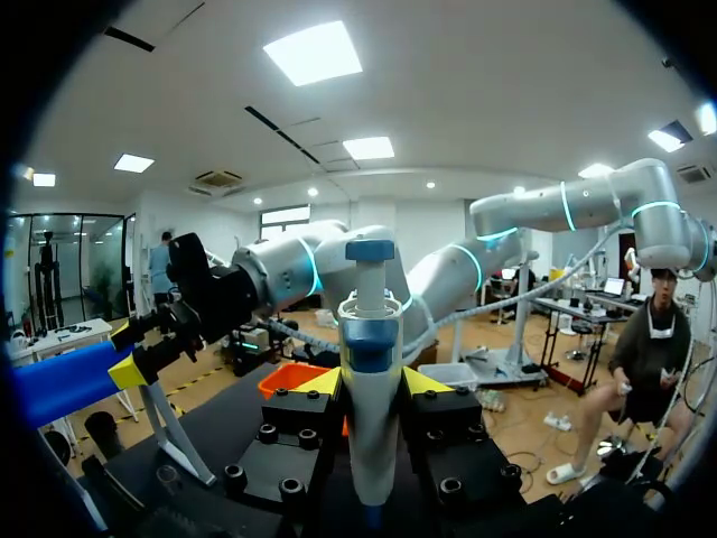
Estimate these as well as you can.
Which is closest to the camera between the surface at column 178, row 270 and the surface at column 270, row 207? the surface at column 178, row 270
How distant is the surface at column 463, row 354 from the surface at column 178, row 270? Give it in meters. ~2.55 metres
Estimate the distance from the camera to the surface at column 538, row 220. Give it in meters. ~0.38 metres
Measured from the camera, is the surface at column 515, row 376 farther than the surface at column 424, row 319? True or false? true
